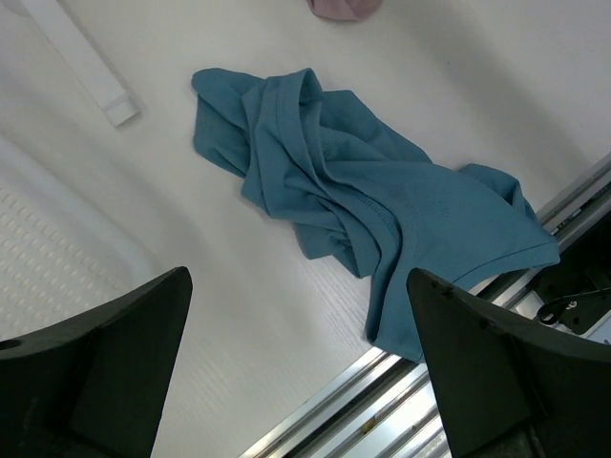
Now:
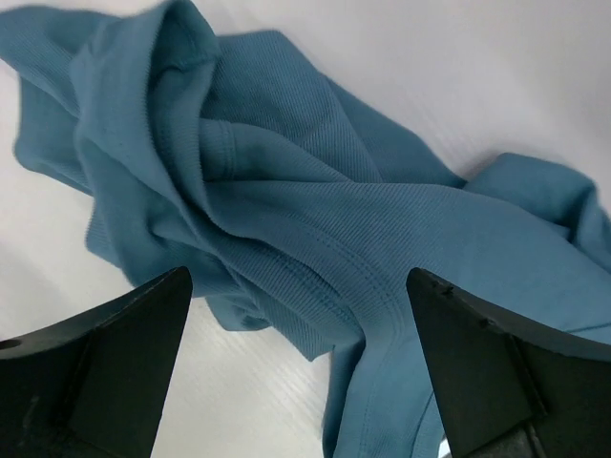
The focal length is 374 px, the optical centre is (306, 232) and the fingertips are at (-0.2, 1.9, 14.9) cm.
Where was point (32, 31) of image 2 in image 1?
[222, 80]
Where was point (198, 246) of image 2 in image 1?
[312, 191]
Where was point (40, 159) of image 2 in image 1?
[214, 145]
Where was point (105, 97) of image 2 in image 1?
[278, 109]
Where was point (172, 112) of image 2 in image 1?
[306, 122]
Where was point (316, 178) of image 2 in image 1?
[376, 160]
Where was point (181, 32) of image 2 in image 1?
[305, 86]
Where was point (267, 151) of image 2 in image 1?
[351, 144]
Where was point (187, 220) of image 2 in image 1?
[314, 175]
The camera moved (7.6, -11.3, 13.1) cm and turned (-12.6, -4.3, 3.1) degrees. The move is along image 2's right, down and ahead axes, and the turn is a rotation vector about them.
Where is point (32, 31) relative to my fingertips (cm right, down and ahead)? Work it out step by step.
Match in image 1: (222, 80)
Lens distortion: small
Corrected for the turn = (222, 80) rotated by (12.6, 4.3, -3.1) degrees = (231, -19)
Disparity in x = 231 - 32 = 199 px
Pixels from centre = 231 - 306 = -75 px
Depth = (focal length * move right - pixels from centre * move ahead) / disparity = (374 * 7.6 - (-75) * 13.1) / 199 = (2842.4 - (-982.5)) / 199 = 3824.9 / 199 = 19.2 cm
Right of the camera ~ -14.3 cm
Down from the camera ~ -10.4 cm
From the fingertips = (right, down, depth) - fingertips = (-14.3, -10.4, 19.2) - (-0.2, 1.9, 14.9) = (-14.1, -12.3, 4.3) cm
Would the fingertips close on that exact spot? no
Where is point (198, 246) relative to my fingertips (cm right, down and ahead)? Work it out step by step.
Match in image 1: (312, 191)
Lens distortion: small
Corrected for the turn = (312, 191) rotated by (12.6, 4.3, -3.1) degrees = (337, 103)
Disparity in y = 103 - 246 = -143 px
Pixels from centre = 103 - 232 = -129 px
Depth = (focal length * move down - pixels from centre * move ahead) / disparity = (374 * (-11.3) - (-129) * 13.1) / (-143) = (-4226.2 - (-1689.9)) / (-143) = -2536.3 / (-143) = 17.7 cm
Right of the camera = (x - centre x) * depth / focal length = (198 - 306) * 17.7 / 374 = -5.1 cm
Down from the camera = (y - centre y) * depth / focal length = (246 - 232) * 17.7 / 374 = 0.7 cm
From the fingertips = (right, down, depth) - fingertips = (-5.1, 0.7, 17.7) - (-0.2, 1.9, 14.9) = (-4.9, -1.2, 2.8) cm
Would the fingertips close on that exact spot? no
